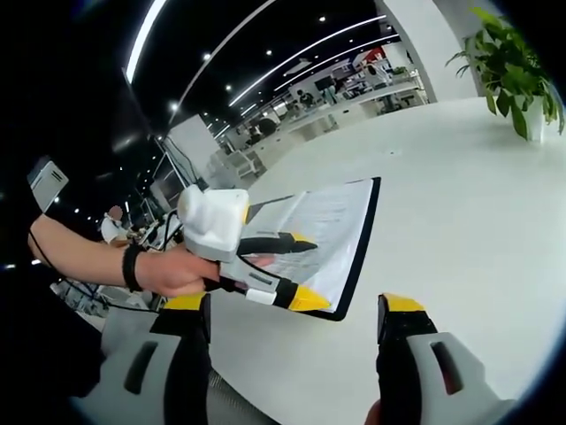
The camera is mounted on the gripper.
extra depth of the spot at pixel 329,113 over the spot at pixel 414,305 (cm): 211.8
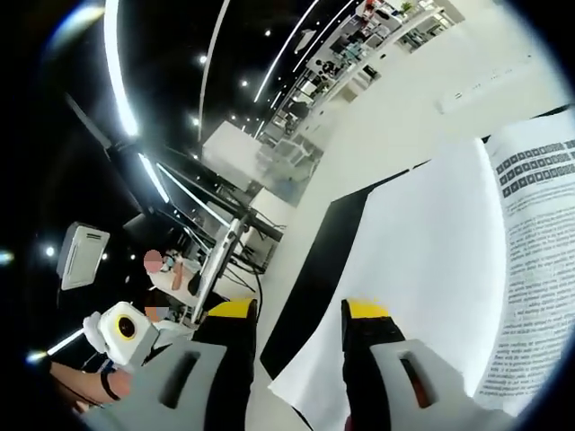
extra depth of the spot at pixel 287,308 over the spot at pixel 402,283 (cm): 14.5
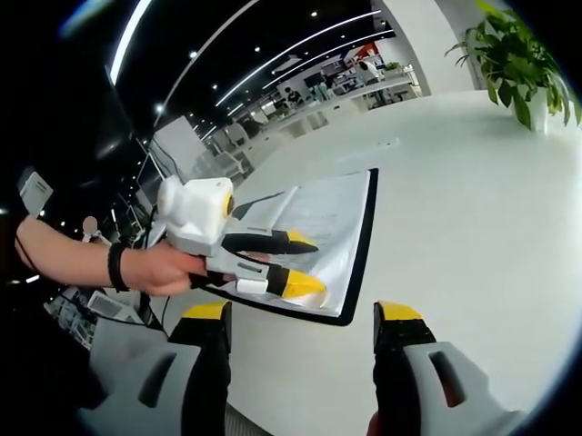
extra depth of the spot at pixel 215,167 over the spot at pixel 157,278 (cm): 332.2
